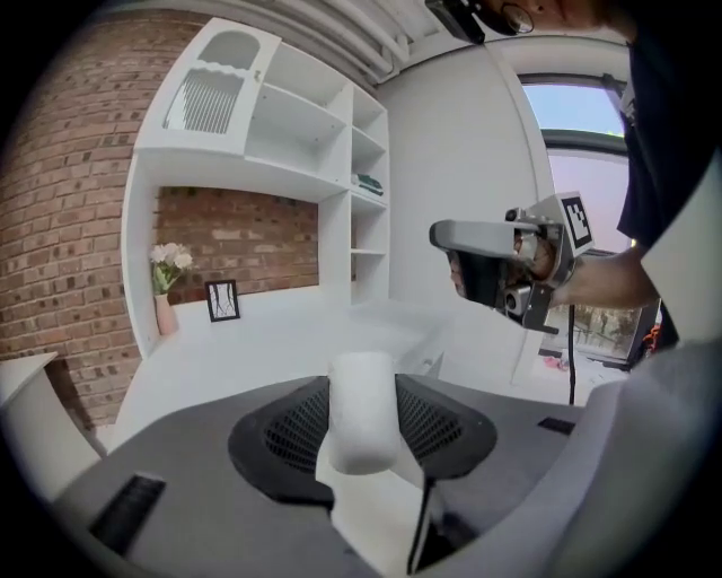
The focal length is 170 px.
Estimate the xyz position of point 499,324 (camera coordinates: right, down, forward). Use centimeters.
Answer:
(74.6, 20.0, 77.5)

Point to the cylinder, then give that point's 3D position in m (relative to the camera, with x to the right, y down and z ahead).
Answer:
[363, 409], at (0.001, 0.076, 0.094)

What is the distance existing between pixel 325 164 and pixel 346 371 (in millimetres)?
928

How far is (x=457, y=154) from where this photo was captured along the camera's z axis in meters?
0.83

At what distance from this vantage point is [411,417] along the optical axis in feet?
0.29

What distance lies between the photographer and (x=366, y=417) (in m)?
0.09

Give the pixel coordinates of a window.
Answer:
(587, 147)

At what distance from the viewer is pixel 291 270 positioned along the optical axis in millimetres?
866

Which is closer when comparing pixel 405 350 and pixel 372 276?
pixel 405 350

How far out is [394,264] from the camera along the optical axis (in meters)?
1.20

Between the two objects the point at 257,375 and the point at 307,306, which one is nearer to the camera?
the point at 257,375

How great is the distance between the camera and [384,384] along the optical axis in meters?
0.10

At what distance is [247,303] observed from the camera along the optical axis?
2.074 feet

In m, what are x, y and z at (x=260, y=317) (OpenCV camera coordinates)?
(-0.401, 0.117, 0.606)

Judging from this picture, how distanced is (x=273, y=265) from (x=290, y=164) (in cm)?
51.3

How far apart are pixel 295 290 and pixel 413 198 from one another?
96.1 cm

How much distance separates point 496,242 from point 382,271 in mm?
840

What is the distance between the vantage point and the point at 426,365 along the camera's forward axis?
47.6cm

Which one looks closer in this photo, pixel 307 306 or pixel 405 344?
pixel 405 344
